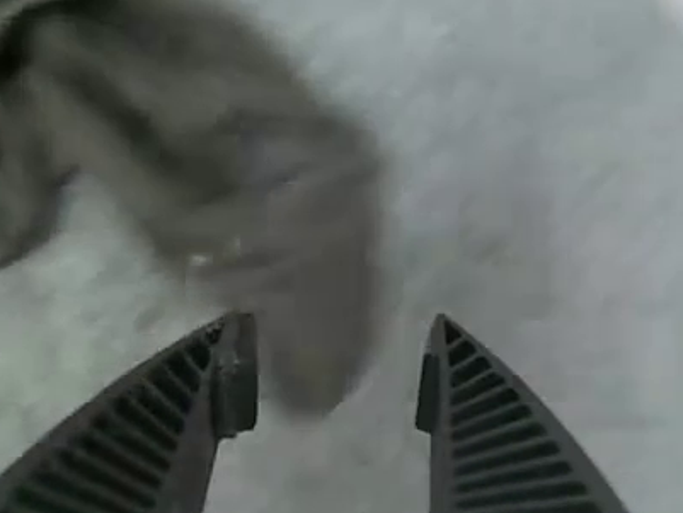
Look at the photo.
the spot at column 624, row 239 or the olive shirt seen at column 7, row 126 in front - the olive shirt seen at column 7, row 126
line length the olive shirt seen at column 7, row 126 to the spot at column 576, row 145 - 23 cm
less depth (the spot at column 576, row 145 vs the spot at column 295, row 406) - the spot at column 295, row 406
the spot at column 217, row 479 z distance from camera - 27 cm
